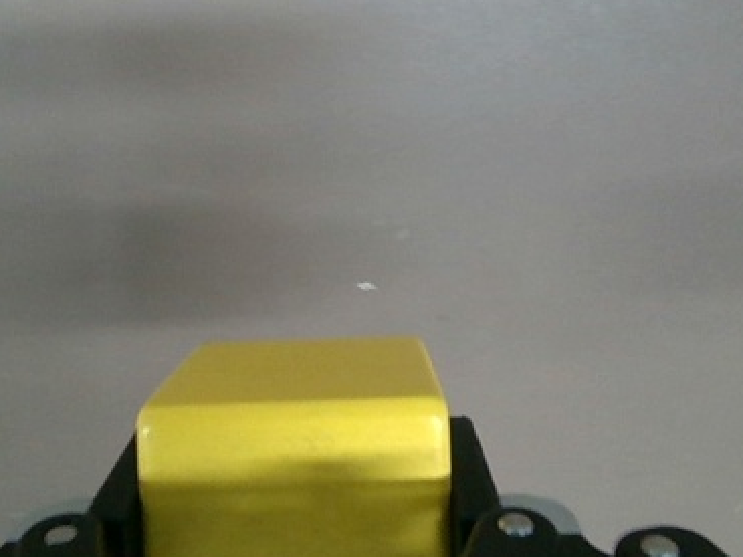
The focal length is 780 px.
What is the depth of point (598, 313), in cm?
37.0
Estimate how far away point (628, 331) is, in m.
0.372
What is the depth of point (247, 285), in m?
0.363
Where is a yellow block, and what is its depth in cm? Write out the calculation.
Pixel: (297, 457)
Edge pixels: (142, 493), (447, 493)
Apparent size = 447 - 142 = 305 px
Actual size ≈ 5.0 cm
Distance from the camera = focal length · actual size / apparent size = 780 · 5.0 / 305 = 12.8 cm
